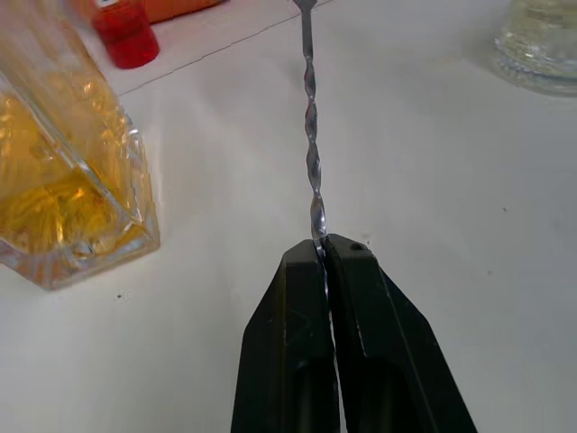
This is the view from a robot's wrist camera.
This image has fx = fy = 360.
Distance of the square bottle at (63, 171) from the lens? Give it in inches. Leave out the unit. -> 4.9
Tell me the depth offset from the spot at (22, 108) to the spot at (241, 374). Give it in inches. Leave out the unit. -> -2.0
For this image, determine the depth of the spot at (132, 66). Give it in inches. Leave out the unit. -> 10.5
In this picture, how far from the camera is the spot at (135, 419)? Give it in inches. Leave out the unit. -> 4.5
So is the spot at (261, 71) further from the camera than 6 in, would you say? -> yes
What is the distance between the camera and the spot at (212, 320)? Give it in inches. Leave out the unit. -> 5.3
